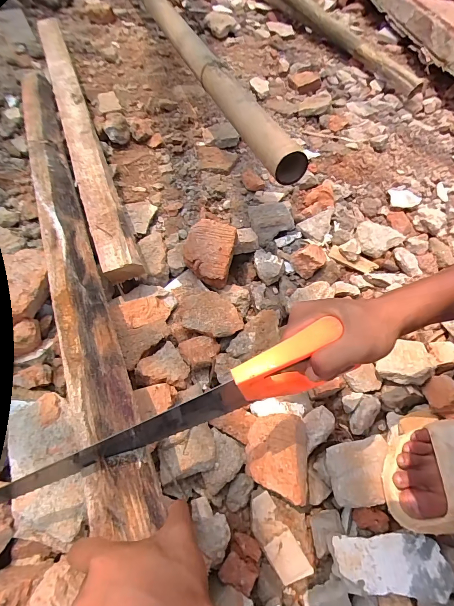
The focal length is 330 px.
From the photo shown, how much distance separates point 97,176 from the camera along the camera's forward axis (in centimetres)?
58.4

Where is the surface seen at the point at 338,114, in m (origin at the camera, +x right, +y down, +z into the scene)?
(0.294, -0.498, 0.870)

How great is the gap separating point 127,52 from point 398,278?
3.132ft

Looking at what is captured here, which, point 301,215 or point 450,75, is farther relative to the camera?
point 450,75

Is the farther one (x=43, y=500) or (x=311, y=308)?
(x=43, y=500)

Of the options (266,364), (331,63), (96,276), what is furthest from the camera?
(331,63)

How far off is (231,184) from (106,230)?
289 mm

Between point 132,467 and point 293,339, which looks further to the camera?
point 132,467

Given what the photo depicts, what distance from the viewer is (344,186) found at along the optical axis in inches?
27.75

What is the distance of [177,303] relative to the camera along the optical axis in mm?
555

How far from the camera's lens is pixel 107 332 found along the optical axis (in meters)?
0.408

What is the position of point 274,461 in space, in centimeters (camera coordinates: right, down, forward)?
(5.9, 19.7, 40.8)

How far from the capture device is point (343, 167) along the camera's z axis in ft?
2.432

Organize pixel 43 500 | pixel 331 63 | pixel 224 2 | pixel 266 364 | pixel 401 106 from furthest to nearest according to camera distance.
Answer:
pixel 224 2, pixel 331 63, pixel 401 106, pixel 43 500, pixel 266 364

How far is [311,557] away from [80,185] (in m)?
0.662

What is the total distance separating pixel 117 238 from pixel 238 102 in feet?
0.952

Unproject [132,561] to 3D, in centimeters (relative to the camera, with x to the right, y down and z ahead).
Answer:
(-7.2, 19.6, 24.9)

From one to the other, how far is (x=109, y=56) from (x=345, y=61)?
72.0 cm

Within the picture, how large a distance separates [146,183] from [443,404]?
653 millimetres

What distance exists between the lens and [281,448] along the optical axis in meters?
0.409

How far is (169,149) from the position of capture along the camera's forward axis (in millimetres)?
738

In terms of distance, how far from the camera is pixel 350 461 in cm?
42.5

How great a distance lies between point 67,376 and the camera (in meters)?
0.367
